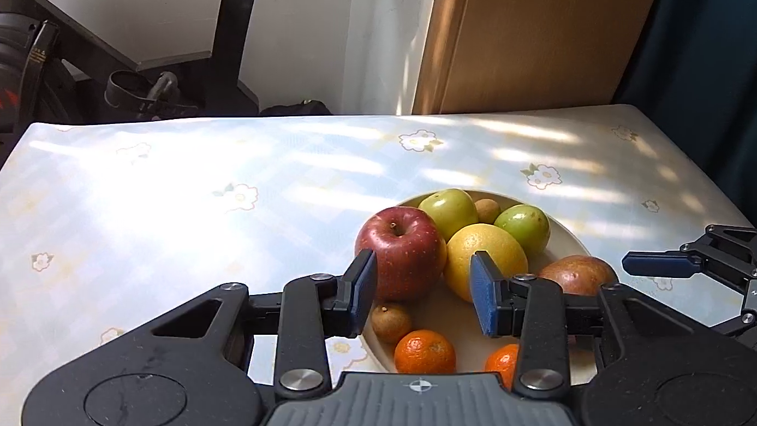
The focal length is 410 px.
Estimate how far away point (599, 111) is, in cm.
57.2
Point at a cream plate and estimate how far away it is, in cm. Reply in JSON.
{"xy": [442, 312], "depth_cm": 27.7}
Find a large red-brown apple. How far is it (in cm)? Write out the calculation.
Pixel: (406, 240)
Opposite edges: (383, 210), (422, 296)
Size in pixels = √((422 - 383)² + (296 - 210)²) = 94 px
Actual size ≈ 6.2 cm
Distance from the camera = focal length × actual size / size in pixels = 410 × 6.2 / 94 = 27.0 cm
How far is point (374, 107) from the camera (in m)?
0.834
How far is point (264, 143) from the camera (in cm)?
39.0
